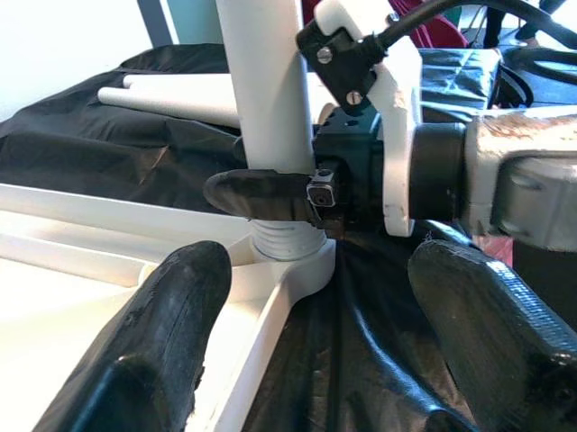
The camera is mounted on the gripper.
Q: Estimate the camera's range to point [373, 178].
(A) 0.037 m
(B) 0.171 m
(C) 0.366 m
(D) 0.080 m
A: (B) 0.171 m
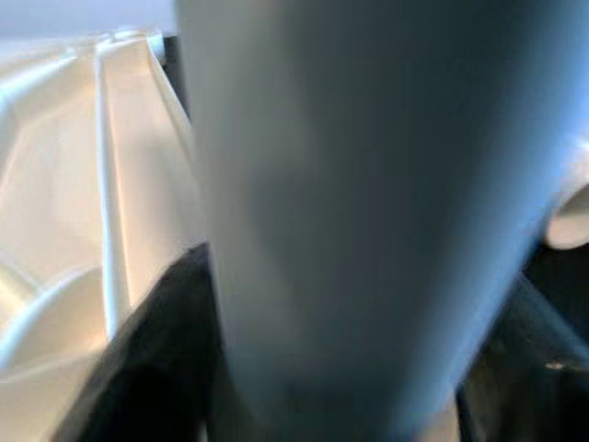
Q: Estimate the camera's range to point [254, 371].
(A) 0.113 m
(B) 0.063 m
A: (B) 0.063 m
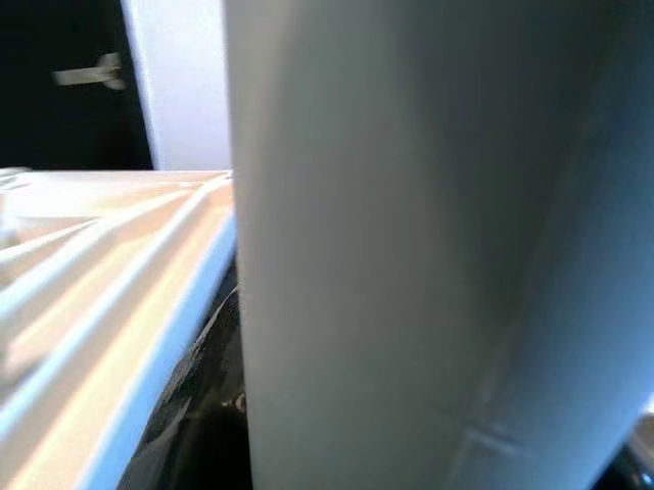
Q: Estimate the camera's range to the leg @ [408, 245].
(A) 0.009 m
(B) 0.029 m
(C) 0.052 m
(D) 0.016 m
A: (C) 0.052 m
